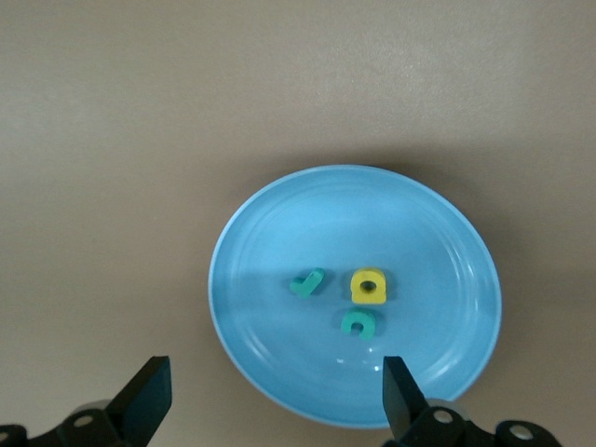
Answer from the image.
In the pointing direction, the distance still to close between the jaws and the blue plate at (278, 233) is 0.10 m.
